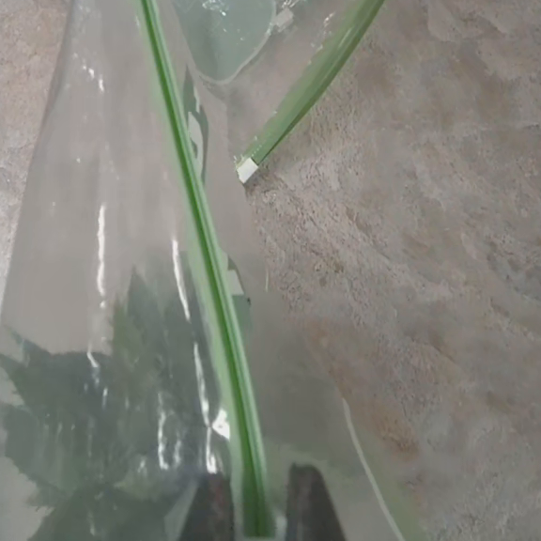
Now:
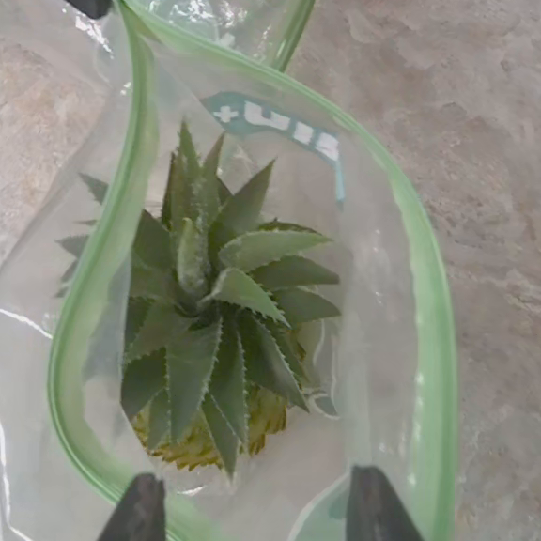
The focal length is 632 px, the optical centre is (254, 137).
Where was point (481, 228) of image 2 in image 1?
out of view
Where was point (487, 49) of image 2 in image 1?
out of view
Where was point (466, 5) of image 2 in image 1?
out of view
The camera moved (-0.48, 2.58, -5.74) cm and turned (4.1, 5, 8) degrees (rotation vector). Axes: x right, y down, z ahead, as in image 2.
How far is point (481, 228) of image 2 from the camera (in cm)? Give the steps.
Match in image 1: out of view, so can't triangulate
Depth ≈ 47.5 cm
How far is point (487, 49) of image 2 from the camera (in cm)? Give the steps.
Match in image 1: out of view, so can't triangulate
Depth ≈ 54.6 cm
